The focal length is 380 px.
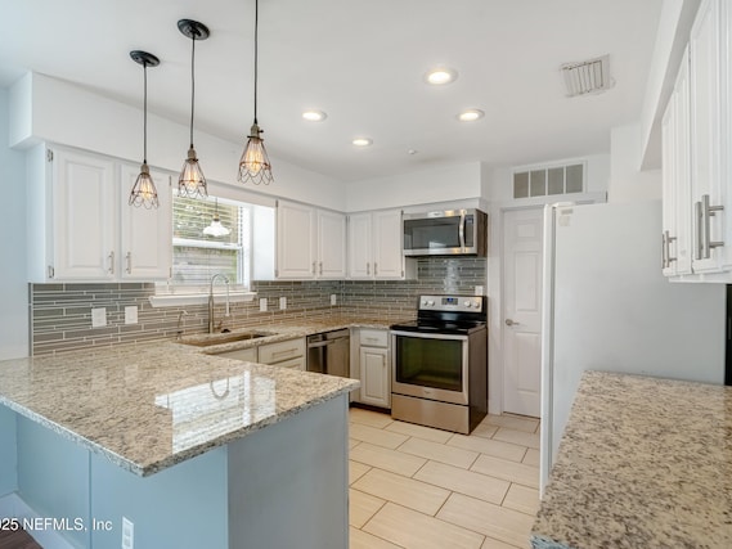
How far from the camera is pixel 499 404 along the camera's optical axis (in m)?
3.77

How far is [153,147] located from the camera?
255 centimetres

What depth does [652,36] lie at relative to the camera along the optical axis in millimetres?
1618

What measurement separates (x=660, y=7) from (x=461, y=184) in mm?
2169

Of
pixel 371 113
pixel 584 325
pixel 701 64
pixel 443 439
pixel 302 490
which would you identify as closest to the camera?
pixel 701 64

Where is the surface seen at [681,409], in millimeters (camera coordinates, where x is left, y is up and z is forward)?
(-1126, -482, 1322)

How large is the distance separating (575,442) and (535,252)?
2876 millimetres

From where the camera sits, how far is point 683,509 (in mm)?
754

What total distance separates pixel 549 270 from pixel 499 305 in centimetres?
177

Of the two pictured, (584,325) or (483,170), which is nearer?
(584,325)

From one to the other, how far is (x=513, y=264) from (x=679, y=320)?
211cm

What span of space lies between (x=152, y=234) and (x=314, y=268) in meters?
1.64

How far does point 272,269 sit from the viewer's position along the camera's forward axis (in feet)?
11.6

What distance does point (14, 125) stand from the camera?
7.32 feet

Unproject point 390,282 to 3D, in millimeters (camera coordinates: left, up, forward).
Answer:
(-287, -88, 4382)

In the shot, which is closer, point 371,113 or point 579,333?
point 579,333

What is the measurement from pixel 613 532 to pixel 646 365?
137 centimetres

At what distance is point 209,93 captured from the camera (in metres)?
2.25

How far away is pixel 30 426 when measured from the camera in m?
2.21

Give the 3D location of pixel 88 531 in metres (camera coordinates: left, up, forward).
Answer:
(1.22, -1.13, 1.75)

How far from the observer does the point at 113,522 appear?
63.2 inches

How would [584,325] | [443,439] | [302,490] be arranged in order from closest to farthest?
[302,490], [584,325], [443,439]

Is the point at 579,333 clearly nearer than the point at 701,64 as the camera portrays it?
No
